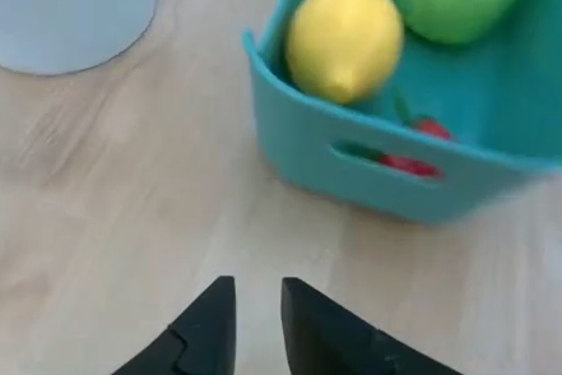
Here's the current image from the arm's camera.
Estimate the sideways and vertical offset of the round lime-green fruit seen at (451, 18) from the gripper's line of sight. In centimetres, please. Answer in a sentence.
Answer:
Lining the jaws up with the round lime-green fruit seen at (451, 18) requires a translation of 8.1 cm right and 7.8 cm up.
To point the jaws dead-on at the yellow lemon, how much should they move horizontally and vertically in the end effector's frame, in centimetres? Answer in a sentence.
Answer:
For a straight-on approach to the yellow lemon, shift the end effector 3.2 cm right and 7.1 cm up.
How far should the end effector advance along its axis to be level with the yellow lemon, in centimetres? Answer in a sentence.
Answer:
Looking down the gripper's axis, the fingertips are behind the yellow lemon by 6.1 cm.
